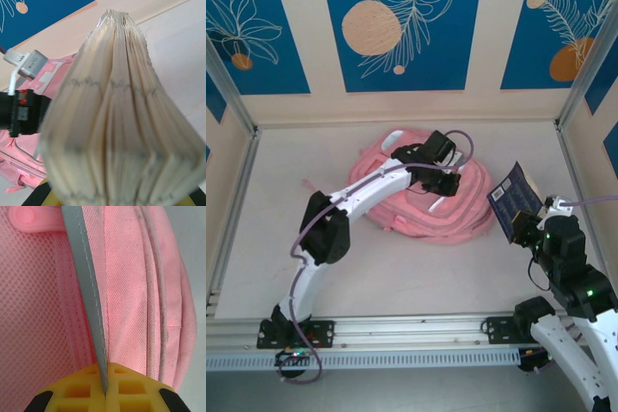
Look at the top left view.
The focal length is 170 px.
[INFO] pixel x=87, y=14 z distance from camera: 59 centimeters
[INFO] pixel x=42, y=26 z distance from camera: 62 centimeters
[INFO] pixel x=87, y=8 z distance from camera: 57 centimeters
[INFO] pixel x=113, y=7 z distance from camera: 57 centimeters
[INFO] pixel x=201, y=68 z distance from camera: 37 centimeters
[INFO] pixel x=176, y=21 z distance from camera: 49 centimeters
